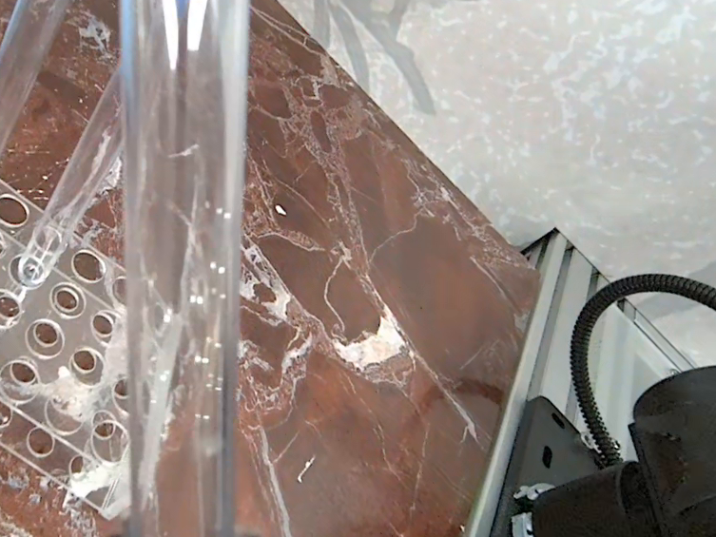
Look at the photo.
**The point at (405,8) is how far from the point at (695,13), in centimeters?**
21.1cm.

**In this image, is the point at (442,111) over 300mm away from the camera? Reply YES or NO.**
YES.

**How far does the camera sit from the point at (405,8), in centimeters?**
59.9cm.

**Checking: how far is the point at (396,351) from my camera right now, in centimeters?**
40.7cm.

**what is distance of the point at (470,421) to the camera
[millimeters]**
422mm.

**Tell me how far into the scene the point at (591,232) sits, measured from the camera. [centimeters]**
64.3cm.

